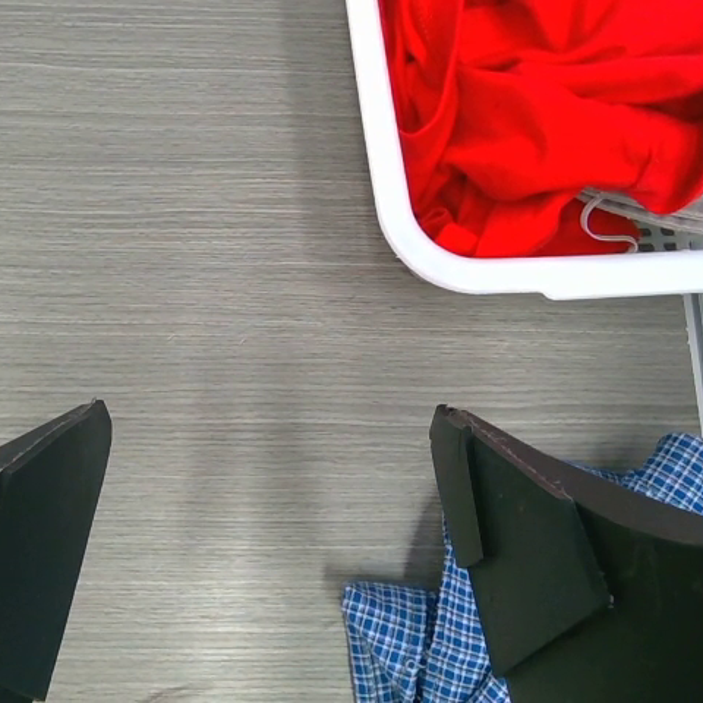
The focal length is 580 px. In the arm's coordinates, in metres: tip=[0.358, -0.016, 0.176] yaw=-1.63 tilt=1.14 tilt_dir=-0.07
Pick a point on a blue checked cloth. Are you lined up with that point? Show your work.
Blue checked cloth: pixel (418, 648)
Spot straight below the gripper: (268, 464)
Gap right in the picture ~ 0.066 m
Gap up in the picture ~ -0.082 m
Picture right, in the arm's axes = (cos(yaw), sin(yaw)) = (cos(-1.63), sin(-1.63)) = (-0.059, -0.998)
Picture up, in the arm's axes = (-sin(yaw), cos(yaw)) = (0.998, -0.059)
Move = gap right * picture right + gap up * picture up = 0.066 * (-0.059, -0.998) + (-0.082) * (0.998, -0.059) = (-0.086, -0.061) m
Goal = tip + move = (0.358, -0.016) + (-0.086, -0.061) = (0.272, -0.077) m
Length of the move = sqrt((-0.086)**2 + (-0.061)**2) = 0.105 m
Lined up (within 0.02 m)? 0.105 >= 0.02, so no
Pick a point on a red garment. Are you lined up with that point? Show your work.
Red garment: pixel (532, 101)
Spot straight below the gripper: (268, 464)
Gap right in the picture ~ 0.101 m
Gap up in the picture ~ 0.132 m
Picture right, in the arm's axes = (cos(yaw), sin(yaw)) = (cos(-1.63), sin(-1.63)) = (-0.059, -0.998)
Picture up, in the arm's axes = (-sin(yaw), cos(yaw)) = (0.998, -0.059)
Move = gap right * picture right + gap up * picture up = 0.101 * (-0.059, -0.998) + 0.132 * (0.998, -0.059) = (0.126, -0.109) m
Goal = tip + move = (0.358, -0.016) + (0.126, -0.109) = (0.484, -0.125) m
Length of the move = sqrt(0.126**2 + (-0.109)**2) = 0.167 m
Lined up (within 0.02 m)? 0.167 >= 0.02, so no
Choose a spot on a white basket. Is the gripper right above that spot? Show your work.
White basket: pixel (658, 271)
Spot straight below the gripper: (268, 464)
Gap right in the picture ~ 0.150 m
Gap up in the picture ~ 0.067 m
Picture right, in the arm's axes = (cos(yaw), sin(yaw)) = (cos(-1.63), sin(-1.63)) = (-0.059, -0.998)
Picture up, in the arm's axes = (-sin(yaw), cos(yaw)) = (0.998, -0.059)
Move = gap right * picture right + gap up * picture up = 0.150 * (-0.059, -0.998) + 0.067 * (0.998, -0.059) = (0.058, -0.154) m
Goal = tip + move = (0.358, -0.016) + (0.058, -0.154) = (0.416, -0.170) m
Length of the move = sqrt(0.058**2 + (-0.154)**2) = 0.165 m
Lined up (within 0.02 m)? 0.165 >= 0.02, so no
